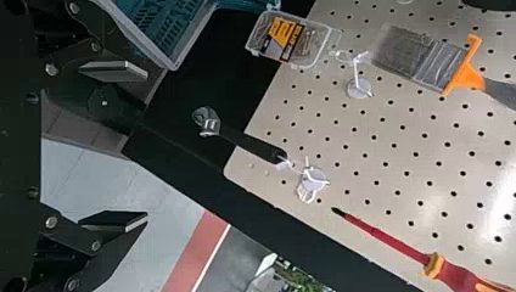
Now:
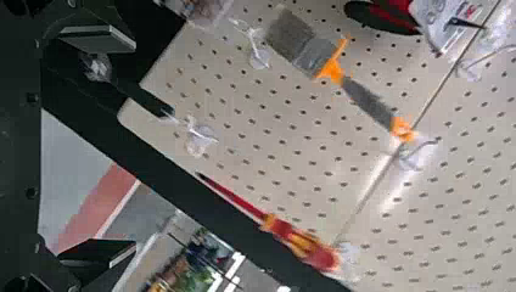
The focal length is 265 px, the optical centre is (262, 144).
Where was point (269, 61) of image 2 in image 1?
[371, 89]
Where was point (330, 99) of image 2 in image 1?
[455, 115]
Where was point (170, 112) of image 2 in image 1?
[283, 155]
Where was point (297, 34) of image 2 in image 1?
[412, 48]
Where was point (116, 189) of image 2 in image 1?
[200, 252]
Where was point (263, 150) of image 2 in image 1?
[384, 185]
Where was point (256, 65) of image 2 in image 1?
[356, 95]
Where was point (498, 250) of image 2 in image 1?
out of view
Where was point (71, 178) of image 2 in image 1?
[162, 244]
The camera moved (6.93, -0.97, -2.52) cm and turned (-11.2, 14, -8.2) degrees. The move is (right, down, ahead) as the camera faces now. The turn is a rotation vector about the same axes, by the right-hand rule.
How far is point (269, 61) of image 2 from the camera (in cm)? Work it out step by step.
Match in image 1: (371, 89)
Lens distortion: small
Corrected for the turn = (371, 89) rotated by (11.2, -14, 8.2) degrees = (315, 50)
Shift in x = 315 - 269 = 46 px
Pixels from centre = 315 - 262 = 53 px
Depth = (focal length * move right - pixels from centre * move ahead) / shift = (265 * 6.93 - 53 * (-2.52)) / 46 = (1836.45 - (-133.56)) / 46 = 1970.01 / 46 = 42.8 cm
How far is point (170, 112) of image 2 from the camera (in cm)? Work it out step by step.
Match in image 1: (283, 155)
Lens distortion: small
Corrected for the turn = (283, 155) rotated by (11.2, -14, 8.2) degrees = (220, 101)
Shift in x = 220 - 170 = 50 px
Pixels from centre = 220 - 262 = -42 px
Depth = (focal length * move right - pixels from centre * move ahead) / shift = (265 * 6.93 - (-42) * (-2.52)) / 50 = (1836.45 - 105.84) / 50 = 1730.61 / 50 = 34.6 cm
